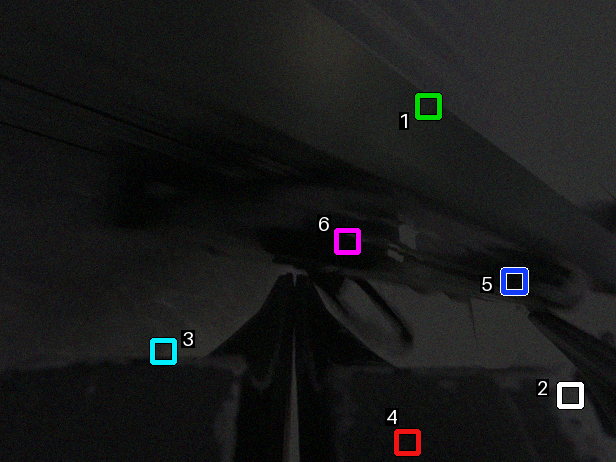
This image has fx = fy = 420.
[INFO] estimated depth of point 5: 11 centimeters
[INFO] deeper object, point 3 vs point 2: point 3
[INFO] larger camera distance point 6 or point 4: point 6
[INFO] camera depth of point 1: 7 centimeters
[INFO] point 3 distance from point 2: 13 centimeters
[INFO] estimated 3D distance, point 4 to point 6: 5 centimeters
